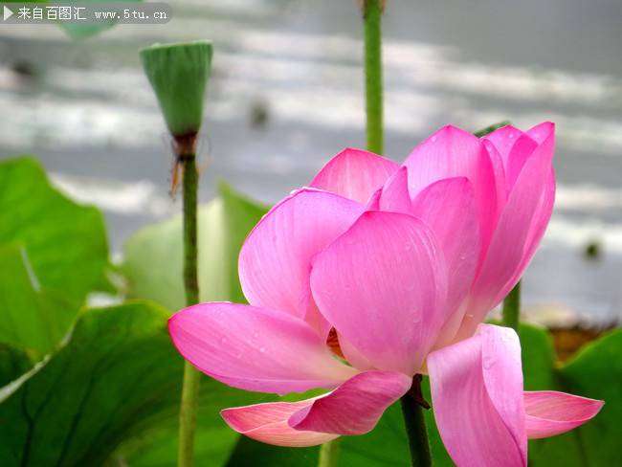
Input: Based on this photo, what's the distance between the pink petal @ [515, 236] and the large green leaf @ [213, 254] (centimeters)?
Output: 70.0 centimeters
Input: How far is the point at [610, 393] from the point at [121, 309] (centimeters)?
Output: 32.9 centimeters
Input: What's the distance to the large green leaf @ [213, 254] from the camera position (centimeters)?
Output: 131.4 centimeters
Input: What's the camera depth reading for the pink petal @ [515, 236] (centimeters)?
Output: 63.8 centimeters
